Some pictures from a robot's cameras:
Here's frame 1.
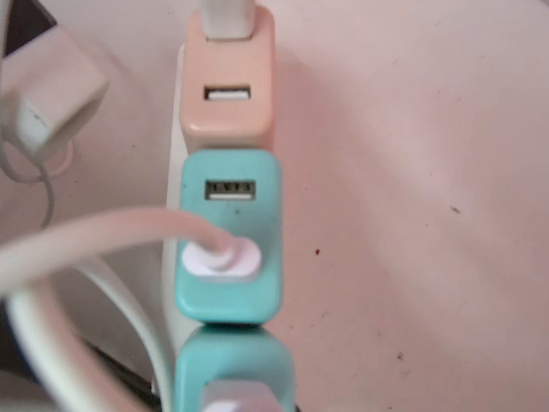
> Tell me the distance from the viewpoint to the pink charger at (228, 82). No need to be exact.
97 mm
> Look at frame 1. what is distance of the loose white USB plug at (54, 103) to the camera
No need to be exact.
96 mm
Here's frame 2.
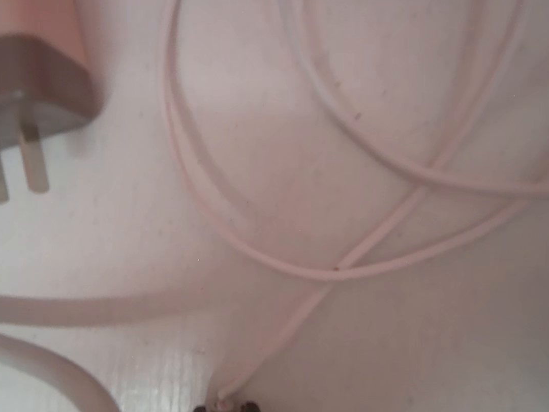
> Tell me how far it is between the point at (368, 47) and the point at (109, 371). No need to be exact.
109 mm
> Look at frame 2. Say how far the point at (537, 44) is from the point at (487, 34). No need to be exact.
11 mm
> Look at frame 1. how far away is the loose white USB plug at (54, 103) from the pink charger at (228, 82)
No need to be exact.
52 mm
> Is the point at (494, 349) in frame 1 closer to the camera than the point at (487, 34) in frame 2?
nope
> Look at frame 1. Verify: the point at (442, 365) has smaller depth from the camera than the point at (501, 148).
yep
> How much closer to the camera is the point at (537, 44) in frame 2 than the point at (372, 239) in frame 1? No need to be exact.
77 mm
